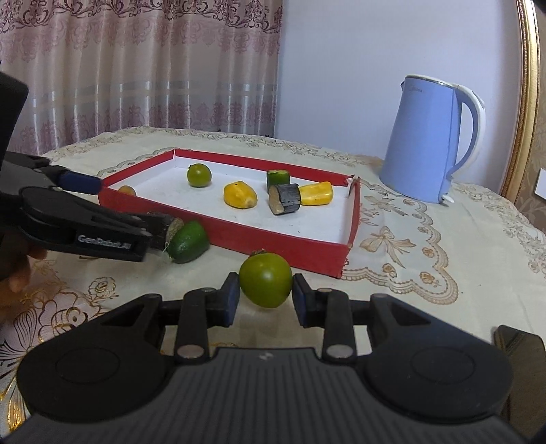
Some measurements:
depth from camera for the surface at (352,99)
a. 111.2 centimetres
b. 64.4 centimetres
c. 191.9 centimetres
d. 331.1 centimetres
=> a
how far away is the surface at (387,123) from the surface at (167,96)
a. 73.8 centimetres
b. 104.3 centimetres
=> b
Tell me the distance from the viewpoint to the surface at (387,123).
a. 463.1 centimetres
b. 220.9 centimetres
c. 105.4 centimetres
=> c
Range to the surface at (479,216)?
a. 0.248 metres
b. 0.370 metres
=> b
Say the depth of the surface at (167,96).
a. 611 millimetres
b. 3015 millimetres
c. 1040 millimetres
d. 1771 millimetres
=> c
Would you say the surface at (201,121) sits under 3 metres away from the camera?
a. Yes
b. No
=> a
